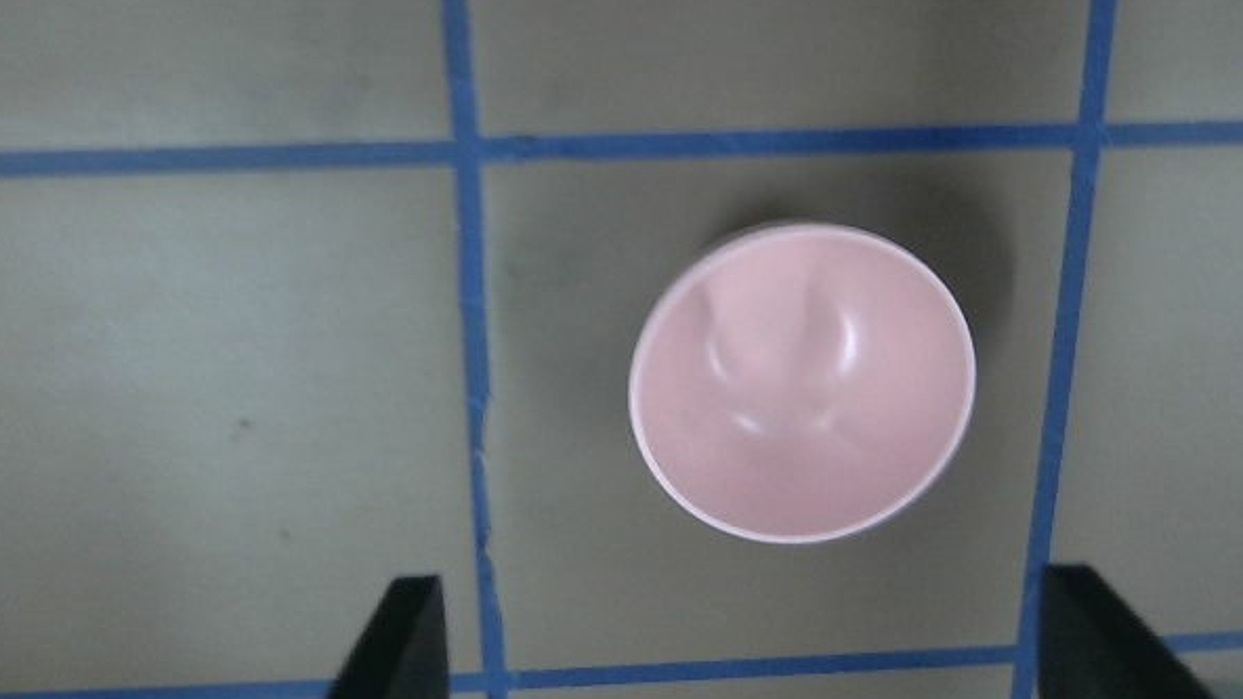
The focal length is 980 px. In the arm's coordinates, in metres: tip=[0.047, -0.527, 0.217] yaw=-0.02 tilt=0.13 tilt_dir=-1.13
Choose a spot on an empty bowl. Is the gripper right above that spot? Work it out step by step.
Empty bowl: pixel (805, 383)
Going straight down, the gripper lands at: (672, 303)
Offset right in the picture ≈ 0.054 m
Offset up in the picture ≈ -0.046 m
Picture right, in the arm's axes = (cos(yaw), sin(yaw)) = (cos(-0.02), sin(-0.02)) = (1.000, -0.020)
Picture up, in the arm's axes = (-sin(yaw), cos(yaw)) = (0.020, 1.000)
Move = offset right · picture right + offset up · picture up = 0.054 · (1.000, -0.020) + (-0.046) · (0.020, 1.000) = (0.053, -0.047) m
New position = tip + move = (0.047, -0.527) + (0.053, -0.047) = (0.100, -0.574) m
Distance to move = √(0.053² + (-0.047)²) = 0.071 m
Lined up (within 0.02 m)? 0.071 ≥ 0.02, so no
